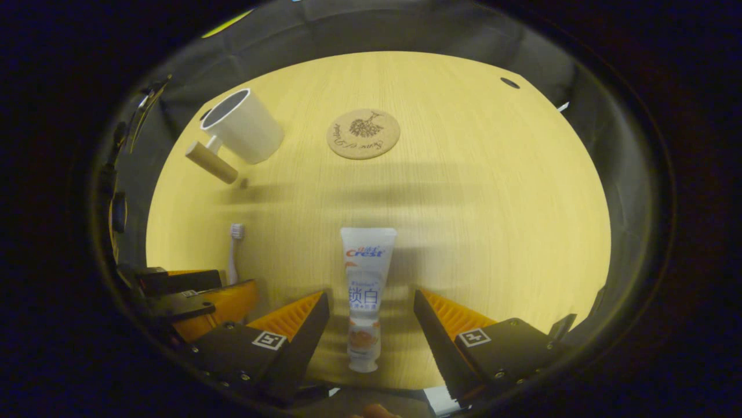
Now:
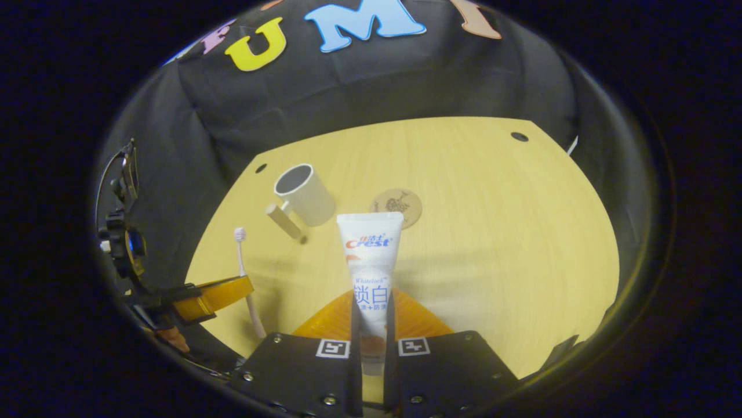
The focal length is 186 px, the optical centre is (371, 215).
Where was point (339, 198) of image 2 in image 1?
[290, 124]
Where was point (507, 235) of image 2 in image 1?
[509, 178]
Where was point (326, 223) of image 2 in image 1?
[271, 157]
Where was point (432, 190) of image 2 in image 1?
[412, 114]
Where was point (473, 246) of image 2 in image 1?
[471, 185]
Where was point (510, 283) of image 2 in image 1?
[516, 237]
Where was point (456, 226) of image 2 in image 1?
[447, 158]
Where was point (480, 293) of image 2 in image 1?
[483, 248]
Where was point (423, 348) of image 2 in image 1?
on the gripper
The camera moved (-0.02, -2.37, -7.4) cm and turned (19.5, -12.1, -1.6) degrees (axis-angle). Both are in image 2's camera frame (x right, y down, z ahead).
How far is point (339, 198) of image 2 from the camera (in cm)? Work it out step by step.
Match in image 1: (290, 124)
Lens distortion: too large to triangulate
Depth by eye ≈ 34.3 cm
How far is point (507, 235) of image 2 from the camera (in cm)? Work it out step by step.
Match in image 1: (509, 178)
Lens distortion: too large to triangulate
Depth by eye ≈ 21.2 cm
